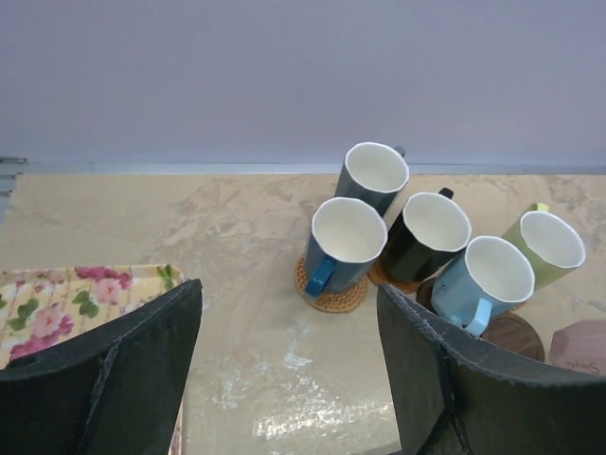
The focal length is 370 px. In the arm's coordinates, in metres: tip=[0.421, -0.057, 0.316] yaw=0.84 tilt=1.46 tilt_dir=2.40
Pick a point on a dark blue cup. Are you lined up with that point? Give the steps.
Dark blue cup: pixel (347, 236)
Spot straight below the gripper: (256, 414)
Offset right in the picture: about 0.082 m
Offset up in the picture: about 0.161 m
Picture right, in the arm's axes = (cos(yaw), sin(yaw)) = (cos(0.84), sin(0.84)) = (0.667, 0.745)
Picture up, in the arm's axes = (-sin(yaw), cos(yaw)) = (-0.745, 0.667)
Move = offset right * picture right + offset up * picture up = 0.082 * (0.667, 0.745) + 0.161 * (-0.745, 0.667) = (-0.065, 0.168) m
New position = tip + move = (0.421, -0.057) + (-0.065, 0.168) = (0.356, 0.111) m
Length of the move = sqrt((-0.065)^2 + 0.168^2) = 0.180 m
Lined up (within 0.02 m)? 0.180 >= 0.02, so no
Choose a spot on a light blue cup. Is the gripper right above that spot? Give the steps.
Light blue cup: pixel (489, 279)
Spot straight below the gripper: (256, 414)
Offset right in the picture: about 0.253 m
Offset up in the picture: about 0.133 m
Picture right, in the arm's axes = (cos(yaw), sin(yaw)) = (cos(0.84), sin(0.84)) = (0.667, 0.745)
Picture up, in the arm's axes = (-sin(yaw), cos(yaw)) = (-0.745, 0.667)
Move = offset right * picture right + offset up * picture up = 0.253 * (0.667, 0.745) + 0.133 * (-0.745, 0.667) = (0.070, 0.277) m
New position = tip + move = (0.421, -0.057) + (0.070, 0.277) = (0.491, 0.220) m
Length of the move = sqrt(0.070^2 + 0.277^2) = 0.286 m
Lined up (within 0.02 m)? 0.286 >= 0.02, so no
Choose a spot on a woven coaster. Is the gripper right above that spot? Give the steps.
Woven coaster: pixel (344, 302)
Spot straight below the gripper: (256, 414)
Offset right in the picture: about 0.101 m
Offset up in the picture: about 0.131 m
Picture right, in the arm's axes = (cos(yaw), sin(yaw)) = (cos(0.84), sin(0.84)) = (0.667, 0.745)
Picture up, in the arm's axes = (-sin(yaw), cos(yaw)) = (-0.745, 0.667)
Move = offset right * picture right + offset up * picture up = 0.101 * (0.667, 0.745) + 0.131 * (-0.745, 0.667) = (-0.030, 0.163) m
New position = tip + move = (0.421, -0.057) + (-0.030, 0.163) = (0.391, 0.106) m
Length of the move = sqrt((-0.030)^2 + 0.163^2) = 0.166 m
Lined up (within 0.02 m)? 0.166 >= 0.02, so no
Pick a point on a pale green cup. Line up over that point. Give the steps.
Pale green cup: pixel (545, 239)
Spot straight below the gripper: (256, 414)
Offset right in the picture: about 0.350 m
Offset up in the picture: about 0.195 m
Picture right, in the arm's axes = (cos(yaw), sin(yaw)) = (cos(0.84), sin(0.84)) = (0.667, 0.745)
Picture up, in the arm's axes = (-sin(yaw), cos(yaw)) = (-0.745, 0.667)
Move = offset right * picture right + offset up * picture up = 0.350 * (0.667, 0.745) + 0.195 * (-0.745, 0.667) = (0.088, 0.391) m
New position = tip + move = (0.421, -0.057) + (0.088, 0.391) = (0.509, 0.334) m
Length of the move = sqrt(0.088^2 + 0.391^2) = 0.401 m
Lined up already (within 0.02 m)? 0.401 >= 0.02, so no
